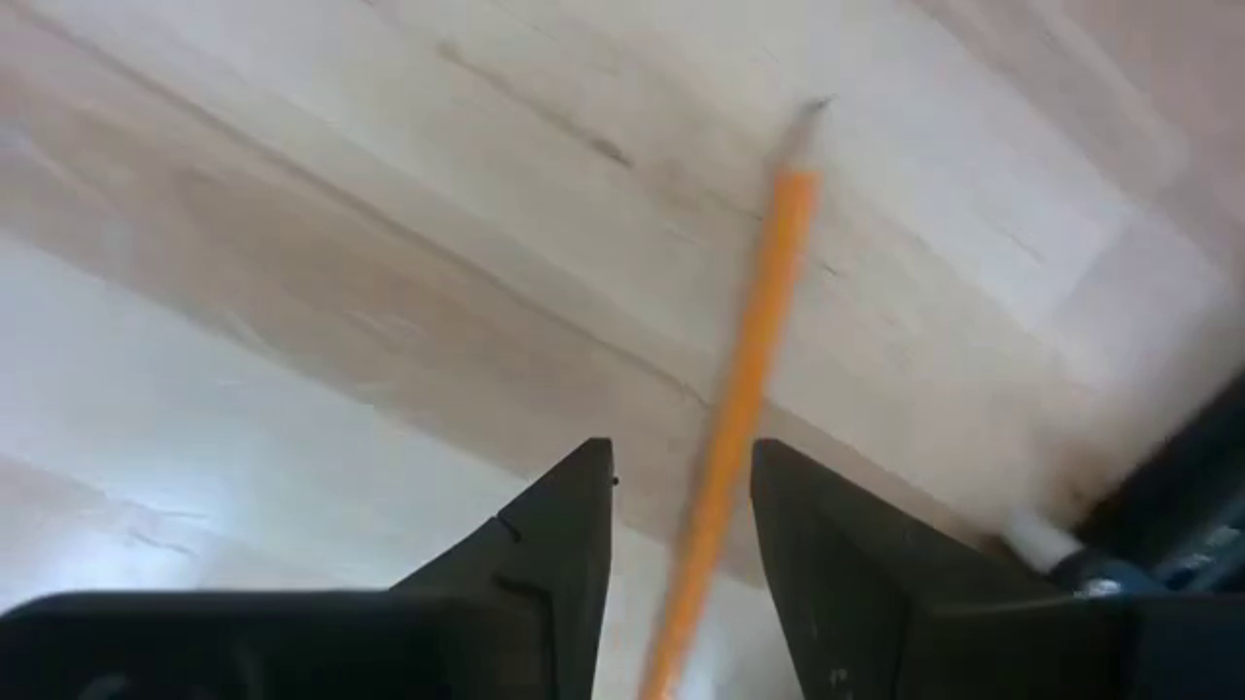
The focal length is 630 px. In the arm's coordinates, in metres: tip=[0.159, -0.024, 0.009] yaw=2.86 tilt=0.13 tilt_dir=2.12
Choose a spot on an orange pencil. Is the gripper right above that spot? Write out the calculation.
Orange pencil: at (740, 420)
Where the gripper would land: (660, 392)
Gap right in the picture ≈ 0.017 m
Gap up in the picture ≈ -0.009 m
Picture right, in the arm's axes = (cos(yaw), sin(yaw)) = (cos(2.86), sin(2.86)) = (-0.961, 0.278)
Picture up, in the arm's axes = (-sin(yaw), cos(yaw)) = (-0.278, -0.961)
Move = gap right · picture right + gap up · picture up = 0.017 · (-0.961, 0.278) + (-0.009) · (-0.278, -0.961) = (-0.014, 0.013) m
Target = tip + move = (0.159, -0.024) + (-0.014, 0.013) = (0.145, -0.011) m
Distance to move = √((-0.014)² + 0.013²) = 0.019 m
Lined up (within 0.02 m)? 0.019 < 0.02, so yes
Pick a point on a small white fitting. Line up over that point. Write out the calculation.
Small white fitting: at (1043, 535)
Where the gripper would land: (660, 392)
Gap right in the picture ≈ 0.097 m
Gap up in the picture ≈ -0.044 m
Picture right, in the arm's axes = (cos(yaw), sin(yaw)) = (cos(2.86), sin(2.86)) = (-0.961, 0.278)
Picture up, in the arm's axes = (-sin(yaw), cos(yaw)) = (-0.278, -0.961)
Move = gap right · picture right + gap up · picture up = 0.097 · (-0.961, 0.278) + (-0.044) · (-0.278, -0.961) = (-0.081, 0.069) m
Target = tip + move = (0.159, -0.024) + (-0.081, 0.069) = (0.078, 0.045) m
Distance to move = √((-0.081)² + 0.069²) = 0.106 m
Lined up already (within 0.02 m)? 0.106 ≥ 0.02, so no
